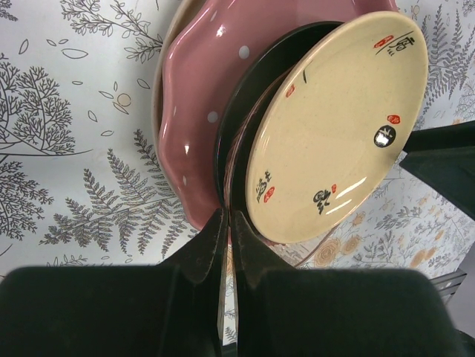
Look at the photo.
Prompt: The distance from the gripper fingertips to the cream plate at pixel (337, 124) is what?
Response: Distance is 10.2 centimetres.

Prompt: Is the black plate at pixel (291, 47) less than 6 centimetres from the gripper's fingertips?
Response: No.

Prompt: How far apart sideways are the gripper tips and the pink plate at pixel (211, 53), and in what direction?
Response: Roughly 1.0 centimetres to the left for the pink plate at pixel (211, 53).

